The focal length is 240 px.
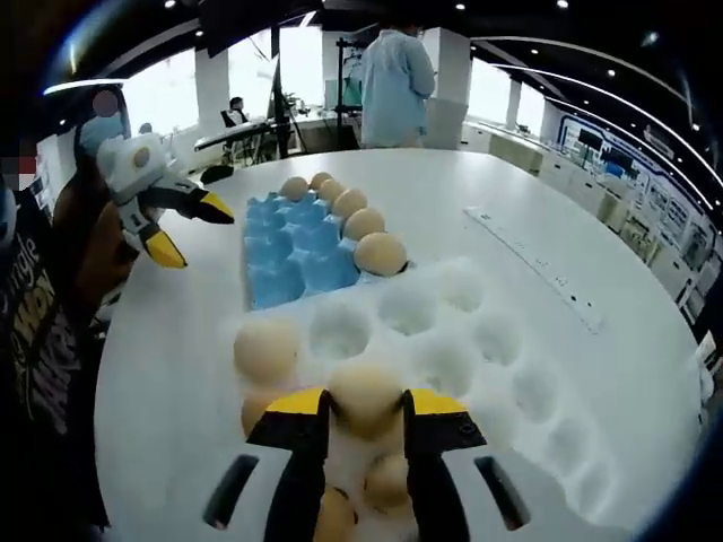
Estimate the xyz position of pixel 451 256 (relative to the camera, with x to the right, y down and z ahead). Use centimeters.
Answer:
(10.4, -2.8, 27.4)

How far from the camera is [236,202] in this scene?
1.264ft

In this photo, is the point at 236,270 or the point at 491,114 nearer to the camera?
the point at 236,270

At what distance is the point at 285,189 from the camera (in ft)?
1.009

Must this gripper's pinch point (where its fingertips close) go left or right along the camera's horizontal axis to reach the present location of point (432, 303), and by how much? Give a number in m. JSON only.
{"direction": "right", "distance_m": 0.040}

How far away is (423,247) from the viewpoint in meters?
0.285

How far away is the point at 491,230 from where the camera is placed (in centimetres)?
32.9

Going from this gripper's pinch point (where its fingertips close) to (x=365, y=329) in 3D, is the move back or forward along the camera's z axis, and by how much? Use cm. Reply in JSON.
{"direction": "forward", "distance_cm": 3.2}

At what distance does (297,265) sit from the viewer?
7.89 inches

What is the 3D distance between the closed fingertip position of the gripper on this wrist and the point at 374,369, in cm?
1.1

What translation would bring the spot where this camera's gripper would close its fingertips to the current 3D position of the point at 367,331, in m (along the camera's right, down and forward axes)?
(-0.010, -0.020, 0.031)

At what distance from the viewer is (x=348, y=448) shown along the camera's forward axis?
102 millimetres

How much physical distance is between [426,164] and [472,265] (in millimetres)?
481

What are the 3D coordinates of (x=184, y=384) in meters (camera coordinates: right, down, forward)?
(-0.150, 0.087, 0.141)

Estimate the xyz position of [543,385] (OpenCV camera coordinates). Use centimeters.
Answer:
(12.8, 7.6, 12.2)

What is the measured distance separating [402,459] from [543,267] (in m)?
0.313

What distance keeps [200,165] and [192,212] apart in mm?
4664

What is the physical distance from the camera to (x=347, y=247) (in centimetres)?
21.6

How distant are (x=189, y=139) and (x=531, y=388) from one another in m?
4.987

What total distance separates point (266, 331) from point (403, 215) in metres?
0.271

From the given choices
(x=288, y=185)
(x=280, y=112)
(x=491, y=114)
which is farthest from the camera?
(x=491, y=114)

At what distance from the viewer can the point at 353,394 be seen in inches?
4.21

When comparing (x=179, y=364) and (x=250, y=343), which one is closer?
(x=250, y=343)

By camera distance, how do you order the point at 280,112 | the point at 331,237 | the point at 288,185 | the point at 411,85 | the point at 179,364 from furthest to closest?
the point at 411,85 > the point at 280,112 > the point at 288,185 > the point at 331,237 > the point at 179,364

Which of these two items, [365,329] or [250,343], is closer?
[250,343]

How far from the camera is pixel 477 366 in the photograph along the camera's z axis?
139 millimetres

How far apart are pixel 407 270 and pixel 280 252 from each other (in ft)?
0.409
